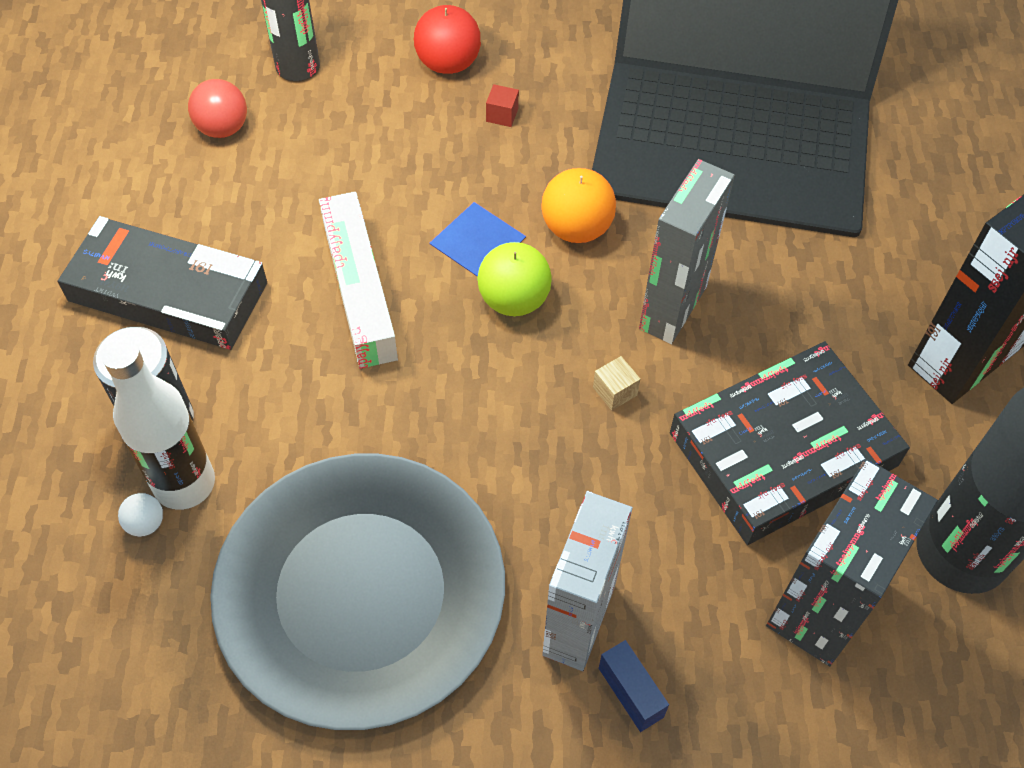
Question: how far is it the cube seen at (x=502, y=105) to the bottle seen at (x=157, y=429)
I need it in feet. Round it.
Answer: The segment joining the cube seen at (x=502, y=105) and the bottle seen at (x=157, y=429) has a length of 2 ft.

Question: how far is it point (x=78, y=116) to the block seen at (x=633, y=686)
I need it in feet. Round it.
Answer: The segment joining point (x=78, y=116) and the block seen at (x=633, y=686) has a length of 3 ft.

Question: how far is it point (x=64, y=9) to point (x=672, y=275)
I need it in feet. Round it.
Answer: The segment joining point (x=64, y=9) and point (x=672, y=275) has a length of 3 ft.

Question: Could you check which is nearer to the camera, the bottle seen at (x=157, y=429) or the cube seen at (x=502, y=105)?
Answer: Comparing the bottle seen at (x=157, y=429) and the cube seen at (x=502, y=105), the smaller distance from the camera belongs to the bottle.

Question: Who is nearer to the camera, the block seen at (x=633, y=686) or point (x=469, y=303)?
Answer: Looking at the block seen at (x=633, y=686) and point (x=469, y=303), what sits nearer the lens is the block seen at (x=633, y=686).

